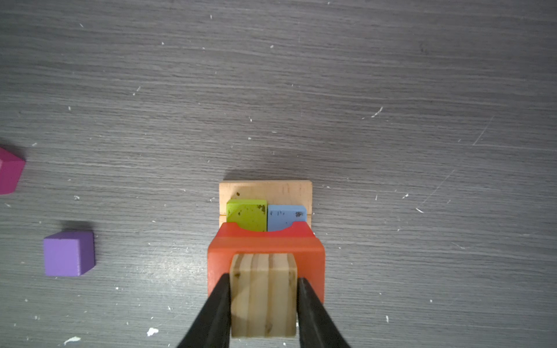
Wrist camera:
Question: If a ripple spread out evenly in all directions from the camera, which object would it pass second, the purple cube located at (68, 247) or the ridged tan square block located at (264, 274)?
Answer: the purple cube

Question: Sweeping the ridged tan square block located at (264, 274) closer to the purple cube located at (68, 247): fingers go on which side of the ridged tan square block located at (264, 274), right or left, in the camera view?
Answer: right

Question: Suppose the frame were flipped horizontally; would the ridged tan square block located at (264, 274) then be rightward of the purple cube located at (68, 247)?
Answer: no

